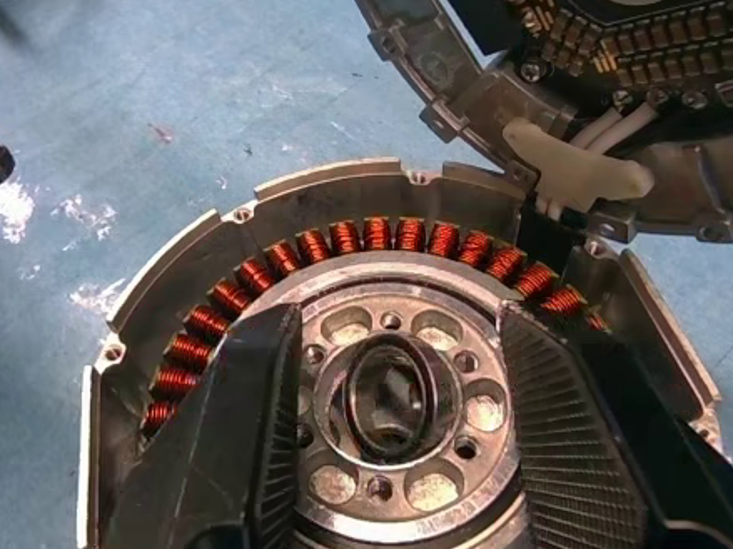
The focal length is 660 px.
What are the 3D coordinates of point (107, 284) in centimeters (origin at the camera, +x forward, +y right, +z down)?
(15.6, -6.2, 0.2)

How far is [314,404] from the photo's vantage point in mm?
104

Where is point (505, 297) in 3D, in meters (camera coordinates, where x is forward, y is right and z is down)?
(0.115, 0.024, 0.004)

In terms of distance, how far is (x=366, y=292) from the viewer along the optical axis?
0.12 meters

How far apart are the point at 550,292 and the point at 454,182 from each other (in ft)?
0.09

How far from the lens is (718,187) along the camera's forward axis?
0.10m

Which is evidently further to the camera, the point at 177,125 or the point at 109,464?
the point at 177,125

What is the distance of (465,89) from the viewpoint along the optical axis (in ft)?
0.37

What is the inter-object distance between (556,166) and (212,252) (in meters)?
0.06

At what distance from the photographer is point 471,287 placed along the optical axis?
0.12 meters

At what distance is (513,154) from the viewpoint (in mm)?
117

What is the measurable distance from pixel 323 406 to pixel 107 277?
0.08m

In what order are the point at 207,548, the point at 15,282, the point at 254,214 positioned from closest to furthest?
the point at 207,548, the point at 254,214, the point at 15,282

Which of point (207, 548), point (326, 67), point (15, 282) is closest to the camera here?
point (207, 548)

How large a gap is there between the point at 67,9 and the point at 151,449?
210 millimetres

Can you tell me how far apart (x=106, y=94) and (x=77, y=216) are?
4.9 centimetres

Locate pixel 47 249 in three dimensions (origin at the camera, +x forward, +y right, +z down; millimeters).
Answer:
(163, -81, -6)

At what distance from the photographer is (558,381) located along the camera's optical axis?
0.259ft

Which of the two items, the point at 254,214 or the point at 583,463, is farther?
the point at 254,214

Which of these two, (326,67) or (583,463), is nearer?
(583,463)

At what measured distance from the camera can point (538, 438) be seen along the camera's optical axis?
8.8cm

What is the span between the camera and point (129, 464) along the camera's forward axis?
106 millimetres
